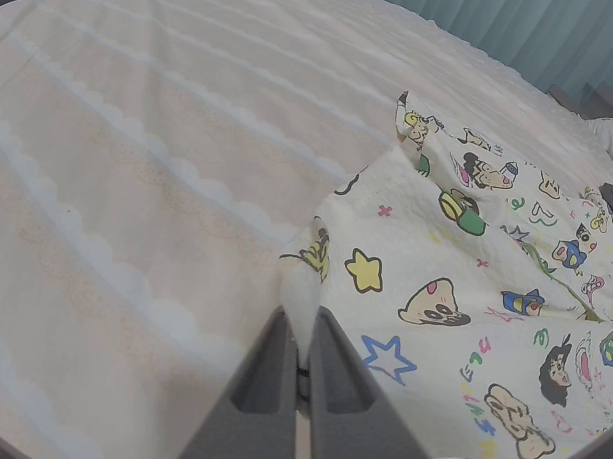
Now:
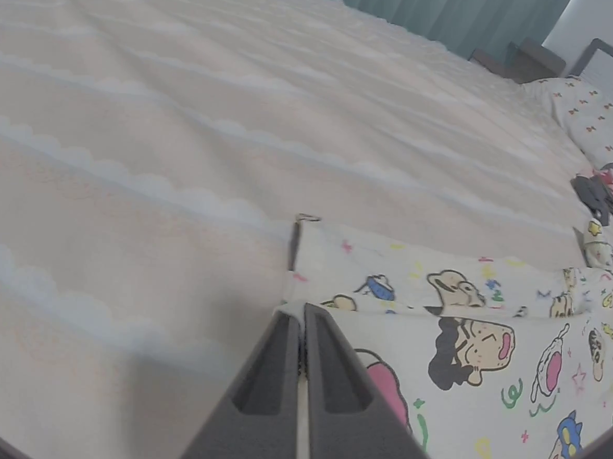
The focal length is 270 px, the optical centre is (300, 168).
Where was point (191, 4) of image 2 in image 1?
[328, 4]
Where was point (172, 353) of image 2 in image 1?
[342, 114]
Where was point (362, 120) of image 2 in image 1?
[432, 84]
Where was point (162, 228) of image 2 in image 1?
[337, 84]
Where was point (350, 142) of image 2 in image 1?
[423, 89]
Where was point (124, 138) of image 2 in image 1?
[314, 54]
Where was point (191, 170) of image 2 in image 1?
[347, 72]
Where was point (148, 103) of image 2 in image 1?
[322, 45]
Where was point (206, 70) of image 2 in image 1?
[347, 40]
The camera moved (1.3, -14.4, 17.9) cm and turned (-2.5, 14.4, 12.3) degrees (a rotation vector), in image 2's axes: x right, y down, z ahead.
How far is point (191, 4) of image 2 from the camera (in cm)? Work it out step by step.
Match in image 1: (328, 4)
Lens distortion: too large to triangulate
Depth: about 39.4 cm
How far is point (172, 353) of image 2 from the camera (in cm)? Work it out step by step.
Match in image 1: (342, 114)
Lens distortion: too large to triangulate
Depth: about 9.2 cm
